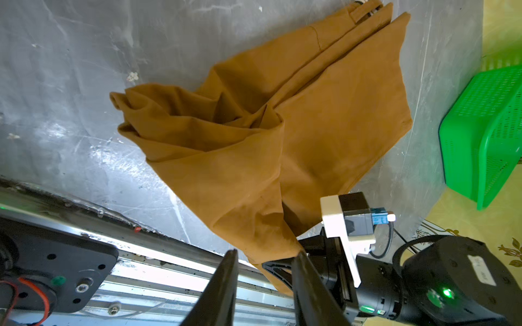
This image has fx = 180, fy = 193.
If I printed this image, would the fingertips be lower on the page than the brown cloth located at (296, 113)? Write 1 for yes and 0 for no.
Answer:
1.
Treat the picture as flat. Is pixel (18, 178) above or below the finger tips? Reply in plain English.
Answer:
In the picture, pixel (18, 178) is above the finger tips.
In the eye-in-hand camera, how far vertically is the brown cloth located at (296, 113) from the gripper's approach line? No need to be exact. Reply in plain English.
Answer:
Move 32 millimetres up.
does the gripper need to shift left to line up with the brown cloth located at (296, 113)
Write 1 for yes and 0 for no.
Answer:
0
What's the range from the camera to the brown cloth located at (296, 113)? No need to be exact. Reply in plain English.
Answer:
Estimated at 230 millimetres.
